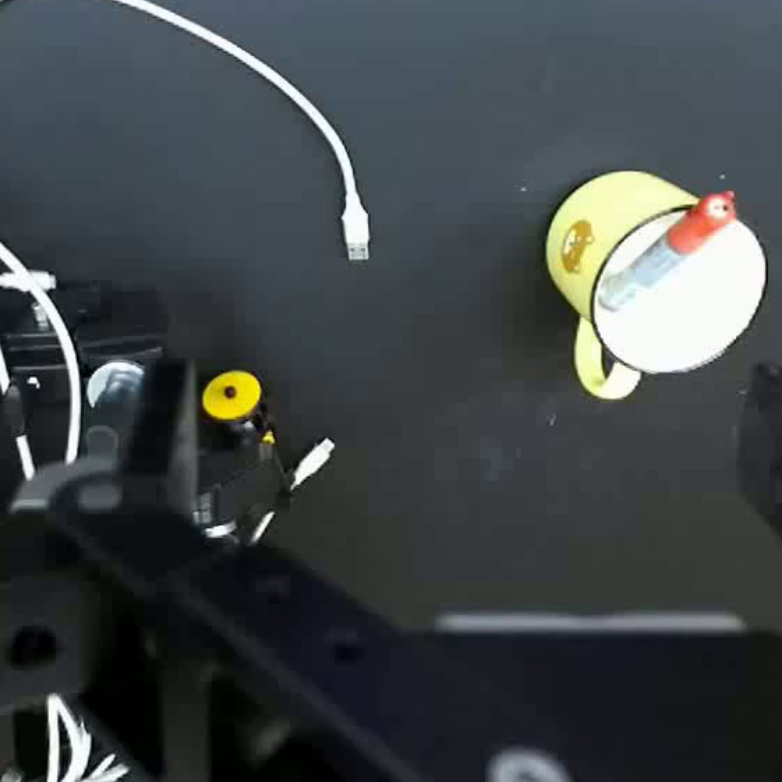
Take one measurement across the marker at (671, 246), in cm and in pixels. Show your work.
Actual size ≈ 8.4 cm
Opposite edges: (601, 303), (734, 196)
Size in the image = √((734 − 601)² + (303 − 196)²) = 171 px
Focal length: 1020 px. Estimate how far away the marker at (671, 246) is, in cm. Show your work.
Depth = focal length × actual size ÷ size in the image = 1020 × 8.4 ÷ 171 = 50.1 cm
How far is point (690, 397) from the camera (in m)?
0.670
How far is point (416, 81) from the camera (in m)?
0.564
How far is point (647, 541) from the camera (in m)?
0.714
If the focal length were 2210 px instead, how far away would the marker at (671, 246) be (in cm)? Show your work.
Depth = focal length × actual size ÷ size in the image = 2210 × 8.4 ÷ 171 = 108.6 cm
